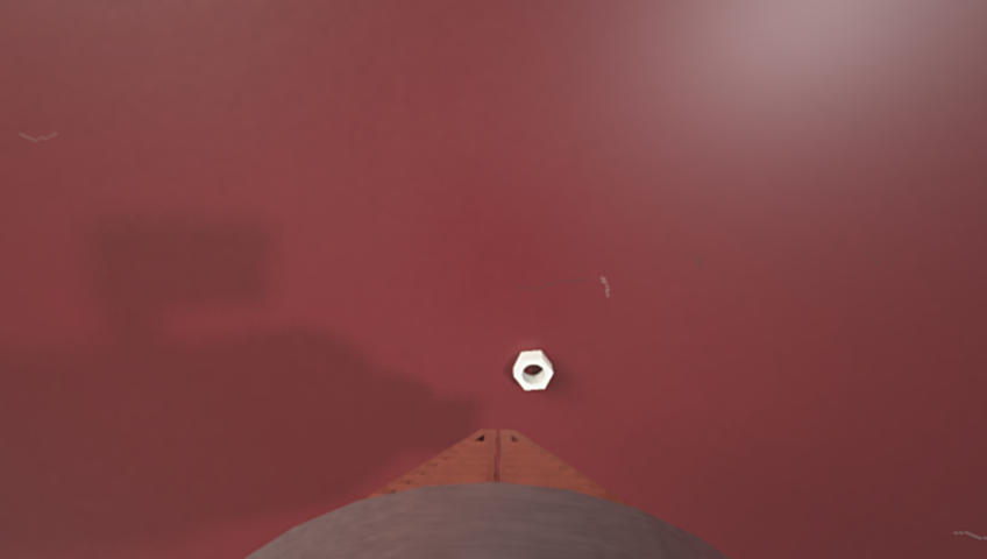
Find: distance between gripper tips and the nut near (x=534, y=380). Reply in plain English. The gap between the jaw tips and the nut near (x=534, y=380) is about 3.7 centimetres.
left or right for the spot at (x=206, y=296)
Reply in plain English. Aligning the TCP with the spot at (x=206, y=296) requires a shift to the left.
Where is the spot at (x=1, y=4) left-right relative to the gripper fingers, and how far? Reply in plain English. In the left-right direction, the spot at (x=1, y=4) is displaced from the claw by 11.9 centimetres left.
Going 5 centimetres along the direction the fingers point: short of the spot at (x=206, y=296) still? no
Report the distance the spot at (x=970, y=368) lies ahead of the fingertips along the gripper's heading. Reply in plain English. Ignoring sideways offset, the spot at (x=970, y=368) is ahead of the fingertips along the approach axis by 3.6 centimetres.
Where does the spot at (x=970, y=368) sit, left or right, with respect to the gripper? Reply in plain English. To center on the spot at (x=970, y=368), the arm must translate right.
